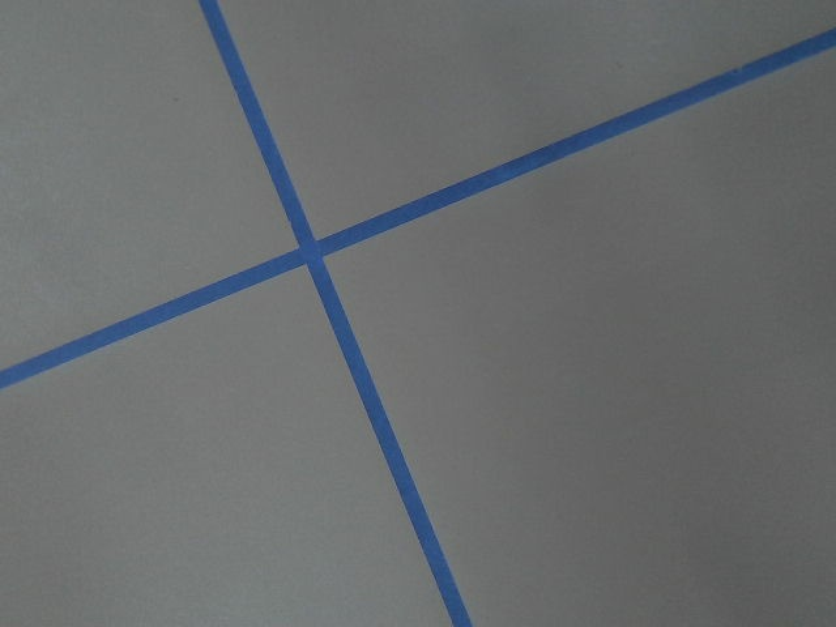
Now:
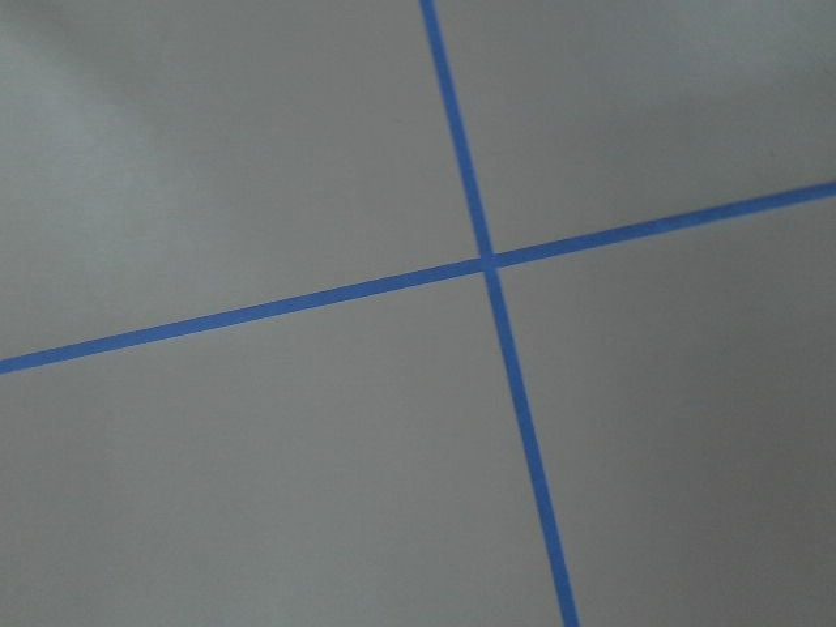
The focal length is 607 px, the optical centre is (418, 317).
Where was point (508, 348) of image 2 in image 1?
[351, 348]
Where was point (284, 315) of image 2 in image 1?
[80, 358]
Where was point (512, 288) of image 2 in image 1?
[344, 276]
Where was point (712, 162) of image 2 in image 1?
[550, 87]
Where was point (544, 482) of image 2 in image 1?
[417, 495]
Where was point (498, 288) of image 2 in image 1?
[327, 279]
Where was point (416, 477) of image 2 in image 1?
[270, 518]
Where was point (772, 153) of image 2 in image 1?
[618, 64]
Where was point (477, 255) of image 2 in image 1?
[296, 246]
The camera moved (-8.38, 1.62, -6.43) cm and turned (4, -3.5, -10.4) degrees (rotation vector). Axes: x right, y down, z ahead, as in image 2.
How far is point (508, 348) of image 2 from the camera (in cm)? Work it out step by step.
Match in image 1: (351, 348)
Lens distortion: small
With the camera's turn undone = (351, 348) rotated by (-4, 3.5, 10.4) degrees = (380, 381)
Disparity in x = 380 - 508 = -128 px
Pixels from centre = 380 - 418 = -38 px
Depth = (focal length × move right - pixels from centre × move ahead) / disparity = (607 × (-8.38) - (-38) × (-6.43)) / (-128) = (-5086.66 - 244.34) / (-128) = -5331 / (-128) = 41.6 cm
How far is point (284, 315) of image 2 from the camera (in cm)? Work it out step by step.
Match in image 1: (80, 358)
Lens distortion: small
With the camera's turn undone = (80, 358) rotated by (-4, 3.5, 10.4) degrees = (120, 342)
Disparity in x = 120 - 284 = -164 px
Pixels from centre = 120 - 418 = -298 px
Depth = (focal length × move right - pixels from centre × move ahead) / disparity = (607 × (-8.38) - (-298) × (-6.43)) / (-164) = (-5086.66 - 1916.14) / (-164) = -7002.8 / (-164) = 42.7 cm
